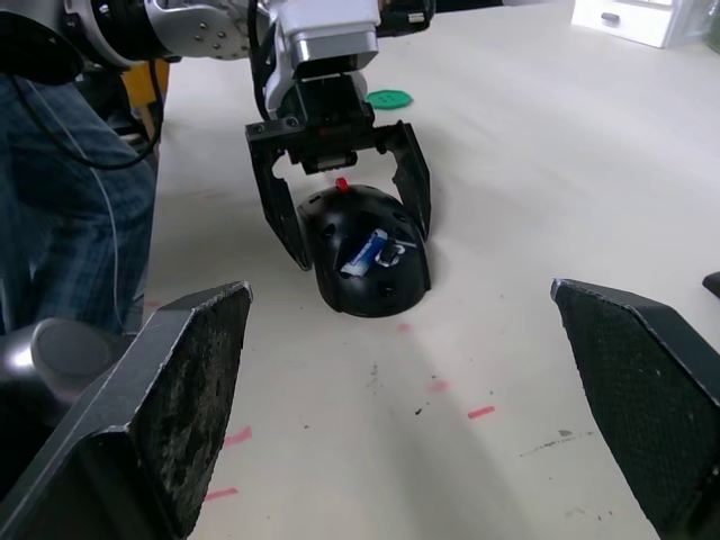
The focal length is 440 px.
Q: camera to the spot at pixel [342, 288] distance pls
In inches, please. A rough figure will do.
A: 9
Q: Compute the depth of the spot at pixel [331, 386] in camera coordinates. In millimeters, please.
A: 189
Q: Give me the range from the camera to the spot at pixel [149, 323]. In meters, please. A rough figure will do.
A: 0.07
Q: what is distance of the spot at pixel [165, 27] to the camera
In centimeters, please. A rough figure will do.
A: 28
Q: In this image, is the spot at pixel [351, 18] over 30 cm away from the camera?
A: nope
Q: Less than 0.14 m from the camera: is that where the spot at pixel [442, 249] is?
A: nope
